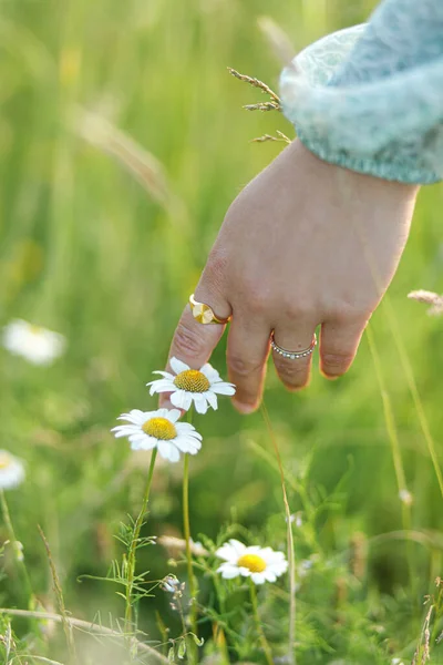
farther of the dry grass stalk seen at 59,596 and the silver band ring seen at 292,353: silver band ring
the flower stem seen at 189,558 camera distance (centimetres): 56.2
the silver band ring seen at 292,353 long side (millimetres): 20
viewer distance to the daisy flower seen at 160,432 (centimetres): 56.0
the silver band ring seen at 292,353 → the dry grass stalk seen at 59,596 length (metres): 0.173
